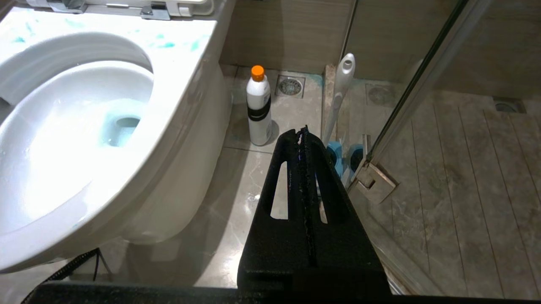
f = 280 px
Teleop here, how wide is the slim white bottle so I can set the jaws (mm)? No need to be exact. About 61 mm
Say which is more distant from the camera: the square floor drain located at <290, 85> or the orange cap. The square floor drain
Estimate how far from the lens the toilet bowl is. I need it in mm. No need to be exact. About 607 mm
